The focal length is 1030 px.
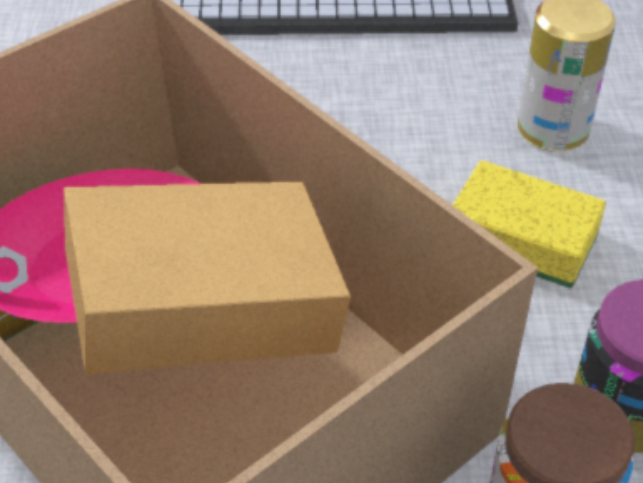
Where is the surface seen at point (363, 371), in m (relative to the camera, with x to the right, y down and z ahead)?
(0.031, 0.095, 0.744)

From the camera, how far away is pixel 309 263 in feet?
2.01

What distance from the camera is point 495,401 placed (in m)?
0.66

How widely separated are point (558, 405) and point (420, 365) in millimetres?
93

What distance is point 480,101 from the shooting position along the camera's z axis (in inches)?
38.08

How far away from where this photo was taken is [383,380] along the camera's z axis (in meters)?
0.53

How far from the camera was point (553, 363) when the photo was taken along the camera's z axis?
0.75 meters

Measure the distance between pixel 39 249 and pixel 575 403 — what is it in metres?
0.38

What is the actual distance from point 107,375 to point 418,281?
237 mm

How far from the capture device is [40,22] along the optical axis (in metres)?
1.06

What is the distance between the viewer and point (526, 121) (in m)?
0.91

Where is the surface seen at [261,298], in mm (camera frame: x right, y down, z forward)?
(-33, 32, 581)

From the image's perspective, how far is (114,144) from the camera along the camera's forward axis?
0.84 m

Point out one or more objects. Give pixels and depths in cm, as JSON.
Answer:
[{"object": "jar", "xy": [560, 473], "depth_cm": 54.8}]
